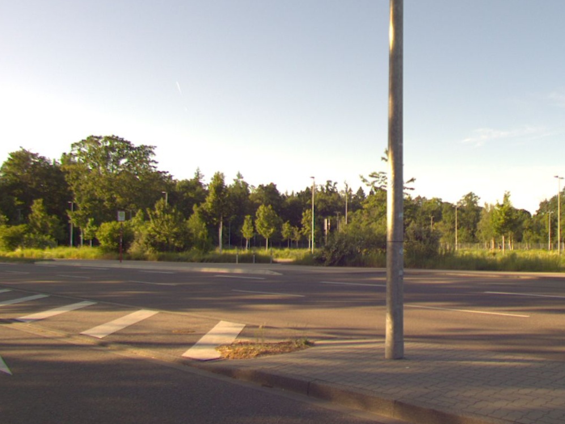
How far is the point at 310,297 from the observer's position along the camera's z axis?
14.3m

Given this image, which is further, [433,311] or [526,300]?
[526,300]

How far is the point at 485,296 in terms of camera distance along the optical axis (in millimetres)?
13635

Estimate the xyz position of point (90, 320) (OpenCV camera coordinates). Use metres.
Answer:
(-3.50, 1.95, 10.95)

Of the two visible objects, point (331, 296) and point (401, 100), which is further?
point (331, 296)

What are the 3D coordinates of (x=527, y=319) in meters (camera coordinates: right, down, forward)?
(4.34, 1.85, 9.53)

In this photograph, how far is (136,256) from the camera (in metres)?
45.6

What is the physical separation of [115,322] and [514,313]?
24.4 ft

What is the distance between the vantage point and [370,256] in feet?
97.2

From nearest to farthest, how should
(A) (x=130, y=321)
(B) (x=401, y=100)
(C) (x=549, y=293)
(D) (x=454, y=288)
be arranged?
(B) (x=401, y=100) < (A) (x=130, y=321) < (C) (x=549, y=293) < (D) (x=454, y=288)

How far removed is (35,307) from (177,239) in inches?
1228

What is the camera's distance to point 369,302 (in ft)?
41.9

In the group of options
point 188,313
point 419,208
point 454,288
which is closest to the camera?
point 188,313

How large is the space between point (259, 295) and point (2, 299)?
264 inches

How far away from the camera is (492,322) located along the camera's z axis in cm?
941

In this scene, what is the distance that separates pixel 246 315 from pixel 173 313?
1.54 meters

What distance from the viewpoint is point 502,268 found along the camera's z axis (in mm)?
25071

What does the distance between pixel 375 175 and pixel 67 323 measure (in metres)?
23.0

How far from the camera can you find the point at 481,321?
9.54 m

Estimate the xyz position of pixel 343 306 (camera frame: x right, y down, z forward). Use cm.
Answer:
(134, 200, 1217)

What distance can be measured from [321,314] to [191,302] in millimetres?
4236

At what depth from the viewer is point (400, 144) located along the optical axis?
20.1ft

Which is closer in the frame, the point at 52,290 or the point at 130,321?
the point at 130,321
